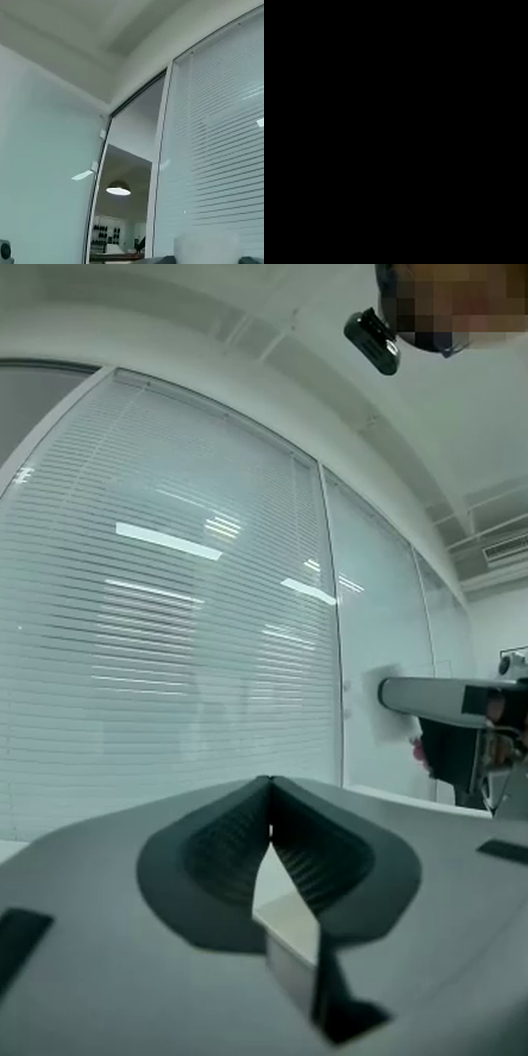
**Report the depth value at point 171,122.**
96.7 centimeters

**which one is more distant point 64,46 or point 201,97**
point 64,46

**Compare the depth of point 183,219 and point 168,123. Which is farther?**
point 168,123

**Point 211,141 is further than point 230,148 by how much?**
9.2 centimeters

